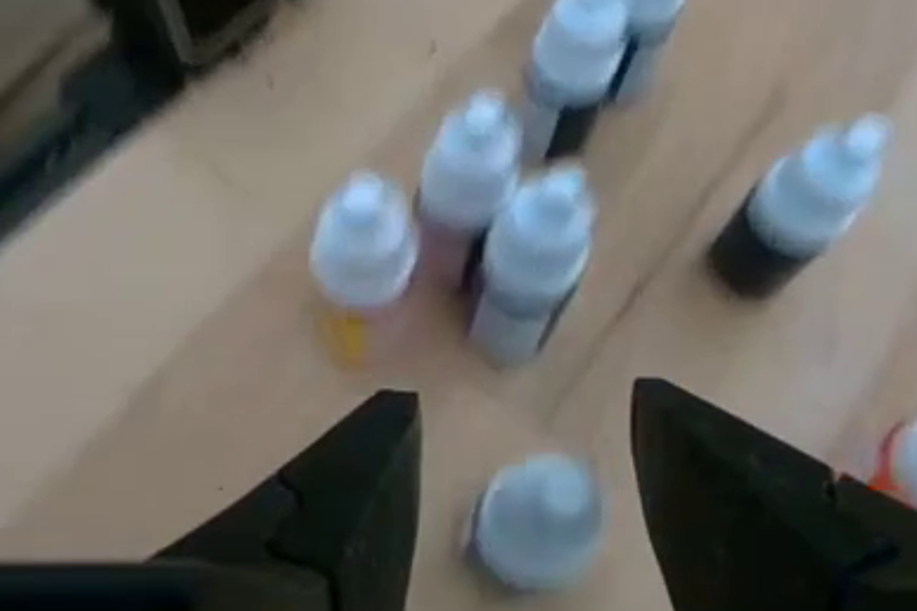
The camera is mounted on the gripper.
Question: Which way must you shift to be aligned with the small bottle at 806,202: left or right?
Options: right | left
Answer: right

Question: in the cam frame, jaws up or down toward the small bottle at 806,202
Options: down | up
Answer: up

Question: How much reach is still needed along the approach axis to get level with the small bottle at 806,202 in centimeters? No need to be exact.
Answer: 4cm

